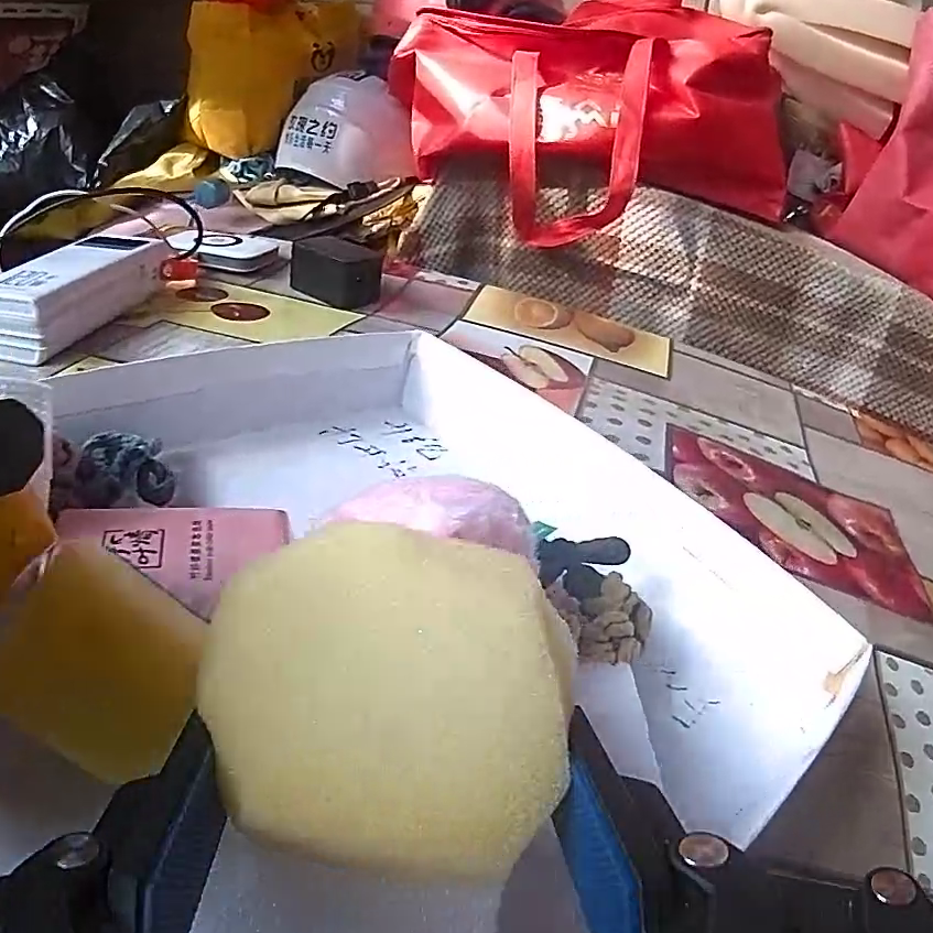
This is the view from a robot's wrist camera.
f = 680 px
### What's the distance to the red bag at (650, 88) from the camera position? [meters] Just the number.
0.481

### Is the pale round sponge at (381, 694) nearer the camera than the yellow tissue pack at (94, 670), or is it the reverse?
pale round sponge

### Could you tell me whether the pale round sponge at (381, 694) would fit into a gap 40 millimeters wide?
No.

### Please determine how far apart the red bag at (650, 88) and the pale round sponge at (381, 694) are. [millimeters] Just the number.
625

